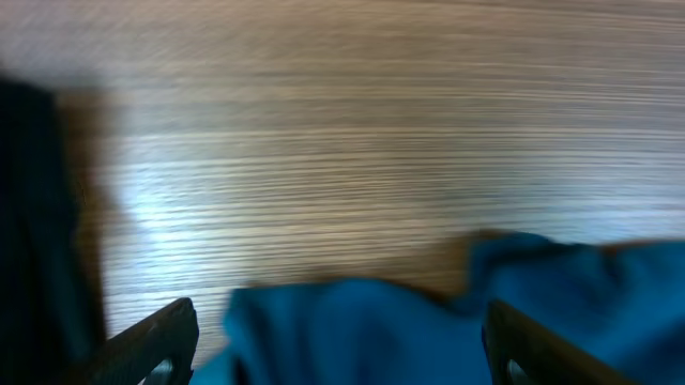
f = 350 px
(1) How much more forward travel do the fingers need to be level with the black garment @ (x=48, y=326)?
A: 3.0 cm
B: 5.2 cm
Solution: A
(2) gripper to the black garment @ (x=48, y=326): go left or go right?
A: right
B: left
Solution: B
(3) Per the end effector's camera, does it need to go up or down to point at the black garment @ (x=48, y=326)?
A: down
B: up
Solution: A
